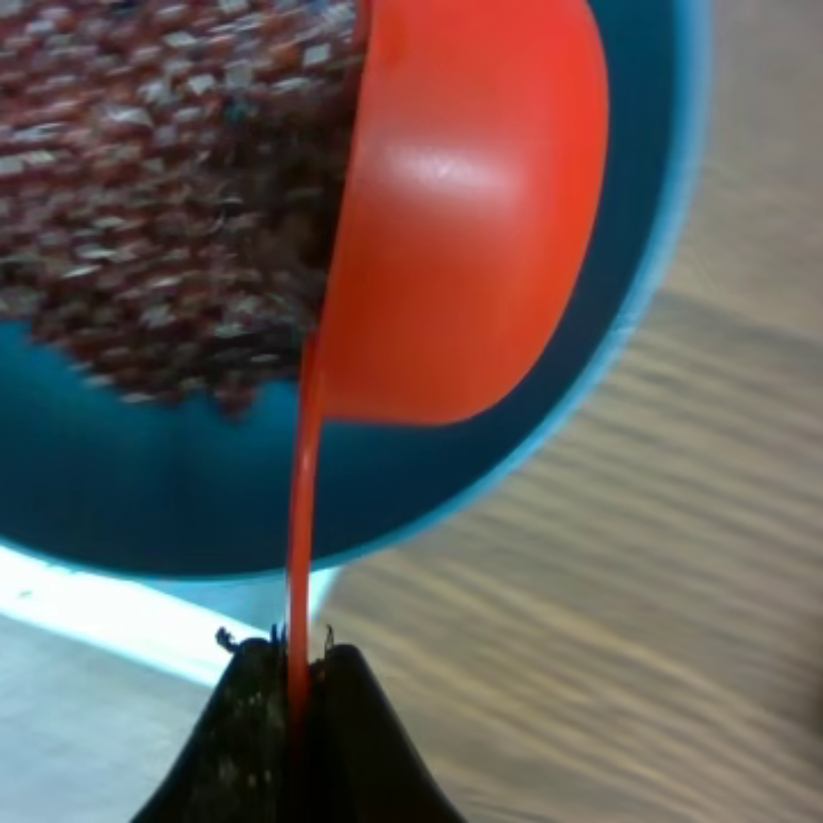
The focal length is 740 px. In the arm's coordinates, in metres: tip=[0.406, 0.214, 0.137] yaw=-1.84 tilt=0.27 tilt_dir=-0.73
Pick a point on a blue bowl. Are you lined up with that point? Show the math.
Blue bowl: pixel (138, 492)
Spot straight below the gripper: (291, 559)
Gap right in the image ~ -0.031 m
Gap up in the image ~ 0.006 m
Image right, in the arm's axes = (cos(yaw), sin(yaw)) = (cos(-1.84), sin(-1.84)) = (-0.266, -0.964)
Image up, in the arm's axes = (-sin(yaw), cos(yaw)) = (0.964, -0.266)
Move = gap right * image right + gap up * image up = -0.031 * (-0.266, -0.964) + 0.006 * (0.964, -0.266) = (0.014, 0.028) m
Target = tip + move = (0.406, 0.214) + (0.014, 0.028) = (0.420, 0.242) m
Length of the move = sqrt(0.014**2 + 0.028**2) = 0.031 m
Lined up (within 0.02 m)? 0.031 >= 0.02, so no
